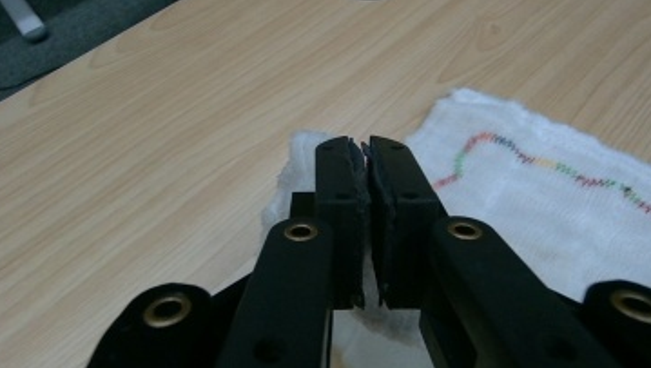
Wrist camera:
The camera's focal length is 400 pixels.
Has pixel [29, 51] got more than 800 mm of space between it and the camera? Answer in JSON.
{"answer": true}
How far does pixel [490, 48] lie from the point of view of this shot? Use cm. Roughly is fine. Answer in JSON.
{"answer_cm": 25}
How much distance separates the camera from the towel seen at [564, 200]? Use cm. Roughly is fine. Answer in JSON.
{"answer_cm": 19}
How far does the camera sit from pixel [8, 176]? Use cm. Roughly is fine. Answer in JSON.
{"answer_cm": 21}
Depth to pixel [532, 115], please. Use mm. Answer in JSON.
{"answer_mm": 219}
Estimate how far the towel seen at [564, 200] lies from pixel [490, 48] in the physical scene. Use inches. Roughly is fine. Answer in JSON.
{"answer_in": 4}
